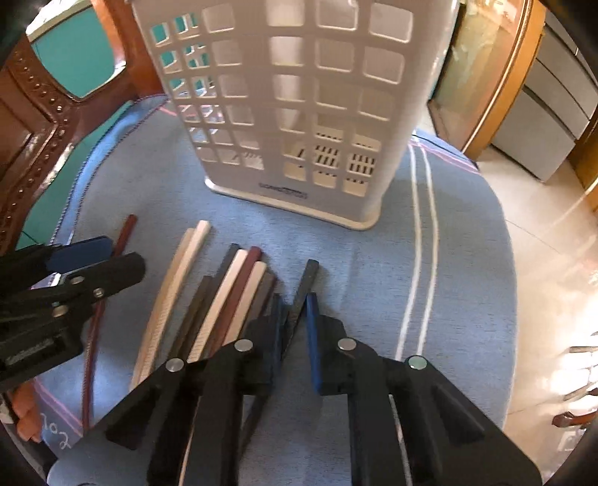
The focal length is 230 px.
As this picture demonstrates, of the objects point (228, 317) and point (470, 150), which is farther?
point (470, 150)

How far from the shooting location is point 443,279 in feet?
0.401

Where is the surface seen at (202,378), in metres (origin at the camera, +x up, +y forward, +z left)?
(-0.048, 0.065, 0.033)

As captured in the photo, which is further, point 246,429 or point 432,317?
point 432,317

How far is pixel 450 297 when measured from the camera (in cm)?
11.7

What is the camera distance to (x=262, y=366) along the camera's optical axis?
0.071 m

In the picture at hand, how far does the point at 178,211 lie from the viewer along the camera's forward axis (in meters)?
0.154

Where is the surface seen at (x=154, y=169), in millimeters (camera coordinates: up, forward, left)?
(65, 171, 127)

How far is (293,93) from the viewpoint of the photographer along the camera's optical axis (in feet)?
0.269

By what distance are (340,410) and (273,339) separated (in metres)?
0.060

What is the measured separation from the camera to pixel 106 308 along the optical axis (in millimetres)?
118

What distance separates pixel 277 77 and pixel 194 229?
0.110 m

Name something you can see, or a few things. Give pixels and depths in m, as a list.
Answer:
- black stick [307, 281]: 0.127 m
- white basket [299, 111]: 0.092 m

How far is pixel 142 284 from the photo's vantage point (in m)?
0.128

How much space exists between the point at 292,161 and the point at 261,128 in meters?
0.024

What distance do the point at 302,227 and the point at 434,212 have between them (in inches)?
3.80

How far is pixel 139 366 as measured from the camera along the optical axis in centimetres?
10.2

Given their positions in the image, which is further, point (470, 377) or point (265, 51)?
point (470, 377)
